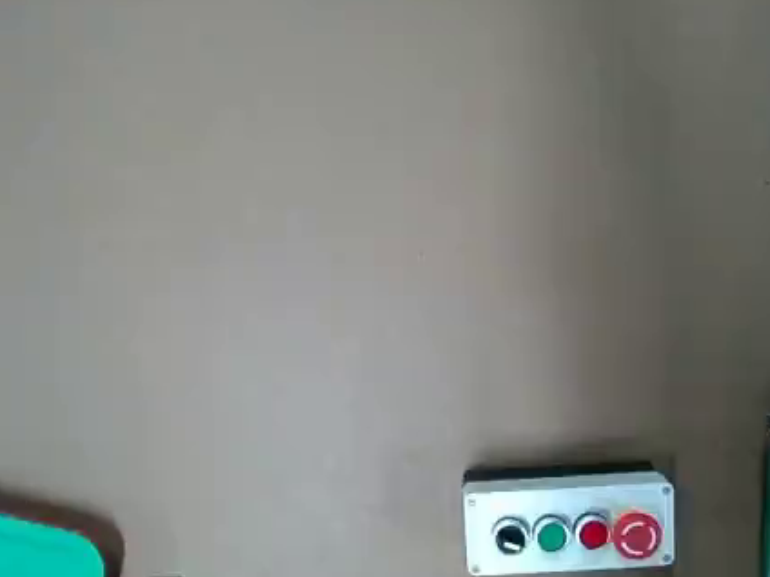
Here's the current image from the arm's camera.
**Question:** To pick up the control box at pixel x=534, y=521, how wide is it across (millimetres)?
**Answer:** Probably around 81mm.

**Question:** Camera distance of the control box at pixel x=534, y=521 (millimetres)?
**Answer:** 572mm, roughly.

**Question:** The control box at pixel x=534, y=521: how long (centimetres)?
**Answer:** Probably 16.9cm.

